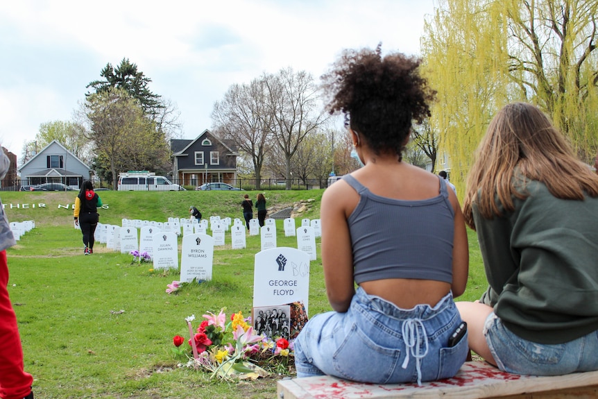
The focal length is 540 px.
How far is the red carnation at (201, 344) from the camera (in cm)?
500.8
